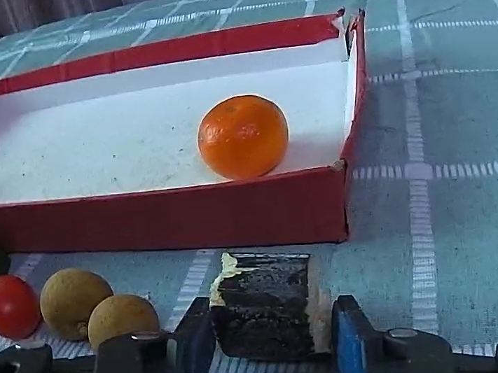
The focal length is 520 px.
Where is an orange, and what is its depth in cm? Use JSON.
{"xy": [241, 134], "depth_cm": 24.1}
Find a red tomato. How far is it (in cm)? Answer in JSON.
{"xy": [8, 305], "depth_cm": 18.5}
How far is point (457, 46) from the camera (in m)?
0.349
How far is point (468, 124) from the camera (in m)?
0.260
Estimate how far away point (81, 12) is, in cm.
134.4
